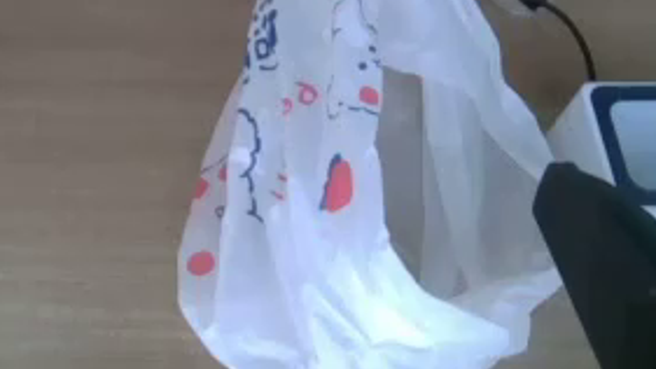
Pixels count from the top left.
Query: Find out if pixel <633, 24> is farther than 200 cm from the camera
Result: No.
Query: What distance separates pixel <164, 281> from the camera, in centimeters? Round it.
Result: 48
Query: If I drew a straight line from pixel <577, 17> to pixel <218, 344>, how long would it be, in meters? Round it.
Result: 0.44
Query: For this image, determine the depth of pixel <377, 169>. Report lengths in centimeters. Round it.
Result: 38
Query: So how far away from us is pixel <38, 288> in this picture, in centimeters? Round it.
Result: 46
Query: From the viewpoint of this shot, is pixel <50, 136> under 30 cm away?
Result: No.
